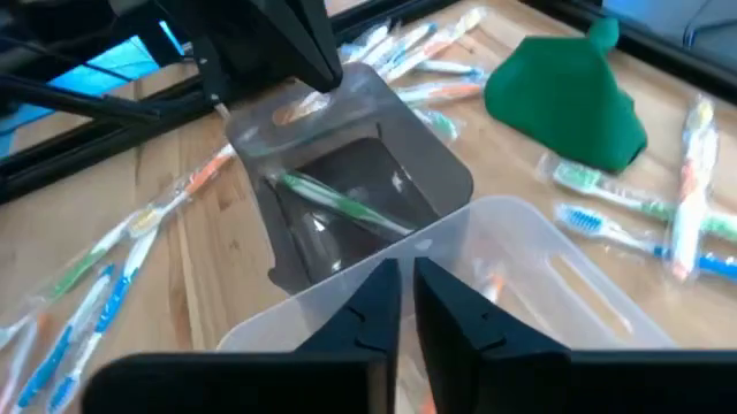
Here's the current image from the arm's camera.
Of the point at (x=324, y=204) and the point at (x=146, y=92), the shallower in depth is the point at (x=324, y=204).
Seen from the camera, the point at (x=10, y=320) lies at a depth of 32.8 cm.
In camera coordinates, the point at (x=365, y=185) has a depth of 34.3 cm.
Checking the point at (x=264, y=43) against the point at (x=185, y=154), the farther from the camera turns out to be the point at (x=185, y=154).
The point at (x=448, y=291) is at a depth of 8.0 cm.
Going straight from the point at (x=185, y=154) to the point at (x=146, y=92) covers 19.1 cm.
